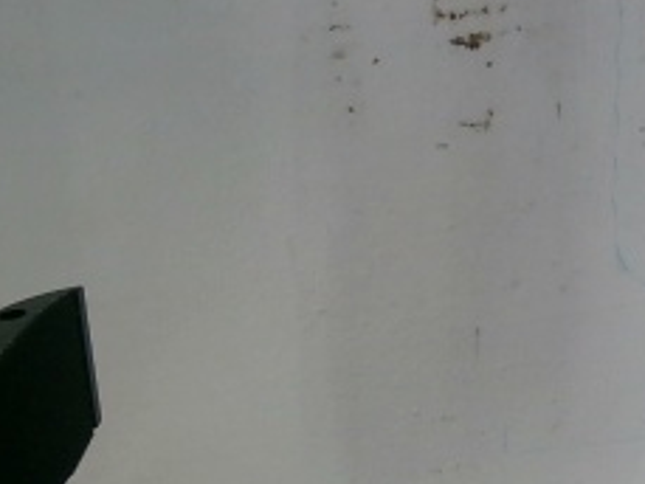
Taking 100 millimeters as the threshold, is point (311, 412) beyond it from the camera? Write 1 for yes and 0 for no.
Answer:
1
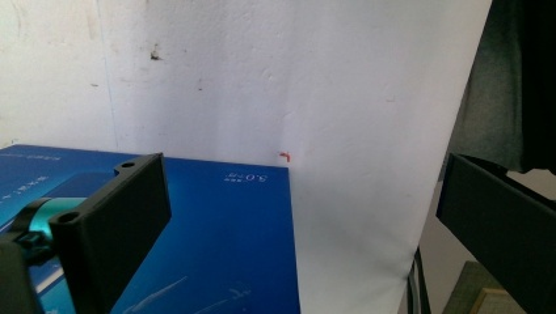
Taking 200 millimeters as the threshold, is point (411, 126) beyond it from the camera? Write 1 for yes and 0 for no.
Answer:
1
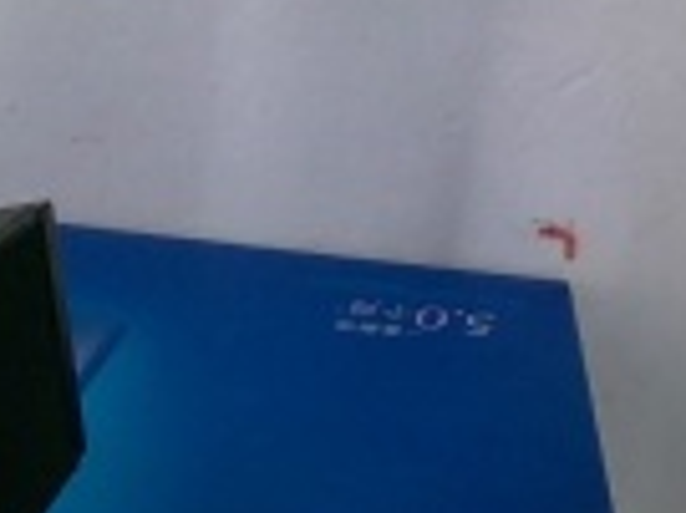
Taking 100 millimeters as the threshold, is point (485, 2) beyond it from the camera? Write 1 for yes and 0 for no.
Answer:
1
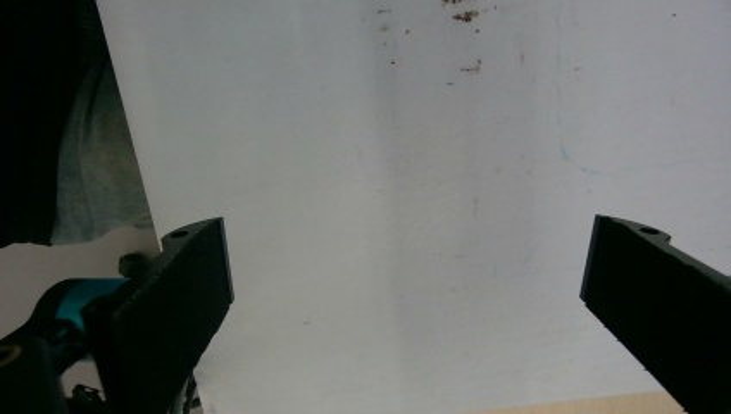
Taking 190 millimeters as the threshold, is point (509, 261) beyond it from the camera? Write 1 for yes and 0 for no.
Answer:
1
